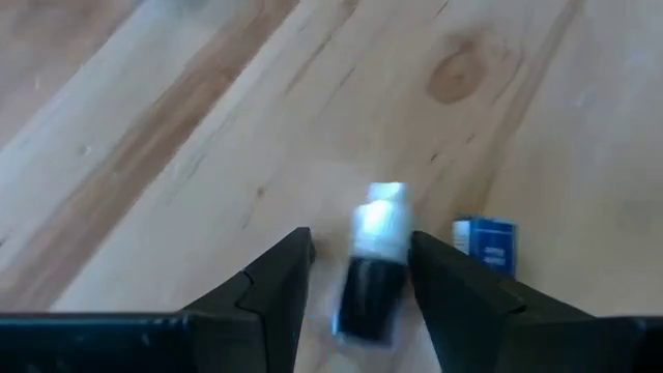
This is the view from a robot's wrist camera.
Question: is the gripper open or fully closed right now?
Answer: partly open

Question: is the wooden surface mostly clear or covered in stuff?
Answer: it's mostly clear, with lots of bare wood showing.

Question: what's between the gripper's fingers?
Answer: a blurry bottle-like thing, whitish and dark

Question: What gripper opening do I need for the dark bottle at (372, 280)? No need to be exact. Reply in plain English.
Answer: 17 millimetres, roughly.

